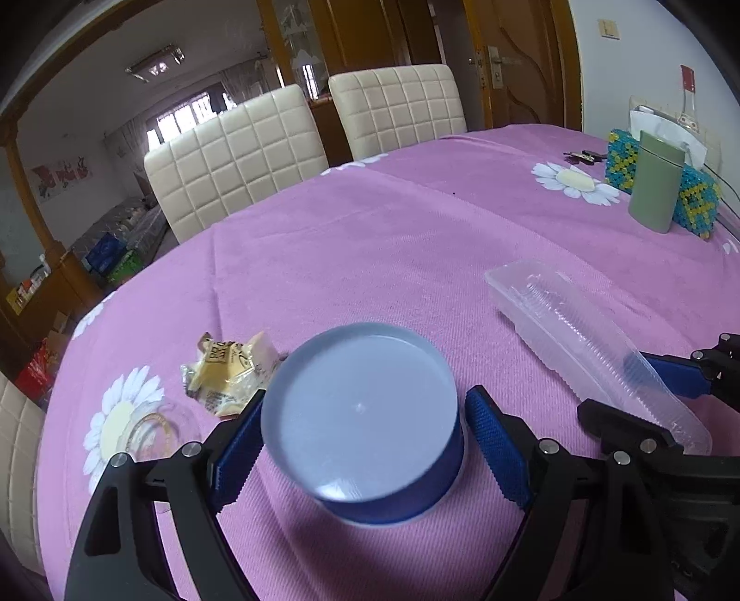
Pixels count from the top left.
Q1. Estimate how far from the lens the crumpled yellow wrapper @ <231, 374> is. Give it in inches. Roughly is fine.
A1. 6 in

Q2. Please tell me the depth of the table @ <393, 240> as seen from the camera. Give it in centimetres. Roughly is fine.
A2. 25 cm

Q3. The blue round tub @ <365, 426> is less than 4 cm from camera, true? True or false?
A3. False

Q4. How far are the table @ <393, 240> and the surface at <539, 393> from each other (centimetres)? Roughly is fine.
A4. 18 cm

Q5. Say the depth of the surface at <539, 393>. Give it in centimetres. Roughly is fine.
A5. 12 cm

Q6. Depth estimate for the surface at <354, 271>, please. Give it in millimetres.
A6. 228 mm

